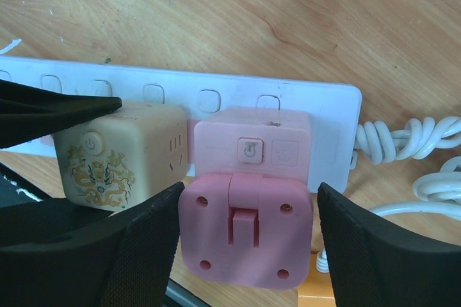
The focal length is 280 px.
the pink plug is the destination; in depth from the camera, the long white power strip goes closer
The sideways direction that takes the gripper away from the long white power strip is right.
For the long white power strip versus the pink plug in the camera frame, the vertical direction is up.
